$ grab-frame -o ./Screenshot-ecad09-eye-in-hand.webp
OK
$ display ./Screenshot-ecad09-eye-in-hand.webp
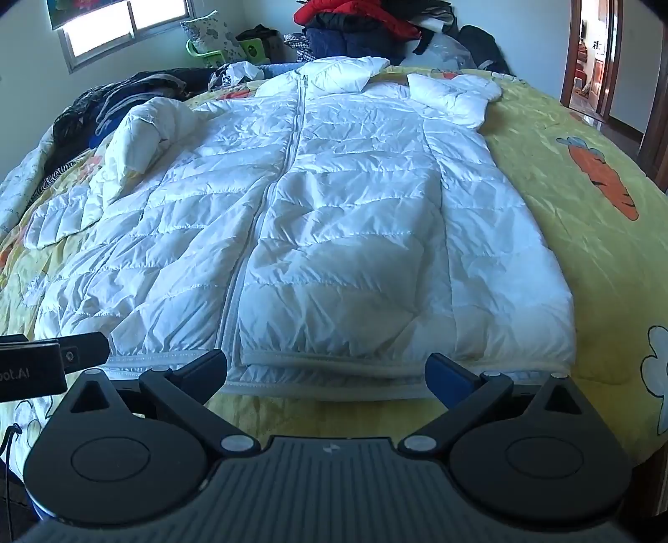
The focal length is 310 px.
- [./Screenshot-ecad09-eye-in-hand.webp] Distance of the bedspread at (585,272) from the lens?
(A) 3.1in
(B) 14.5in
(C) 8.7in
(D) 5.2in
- C
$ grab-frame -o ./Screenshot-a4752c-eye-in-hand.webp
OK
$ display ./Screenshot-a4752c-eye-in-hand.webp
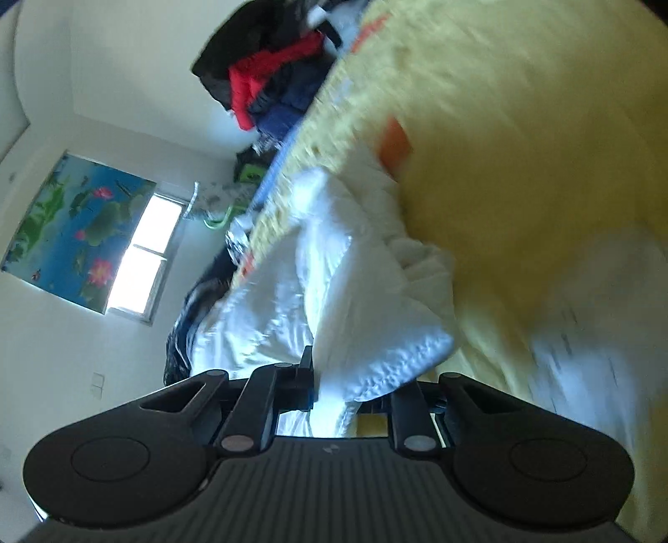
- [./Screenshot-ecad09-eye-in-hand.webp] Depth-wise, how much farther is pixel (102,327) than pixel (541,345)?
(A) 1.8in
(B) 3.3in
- A
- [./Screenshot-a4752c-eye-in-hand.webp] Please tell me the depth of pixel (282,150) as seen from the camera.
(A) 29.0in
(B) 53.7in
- A
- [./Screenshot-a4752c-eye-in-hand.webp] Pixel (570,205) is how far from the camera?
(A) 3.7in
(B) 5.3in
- A
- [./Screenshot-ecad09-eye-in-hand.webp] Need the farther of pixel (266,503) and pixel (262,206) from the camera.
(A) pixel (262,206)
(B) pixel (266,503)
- A
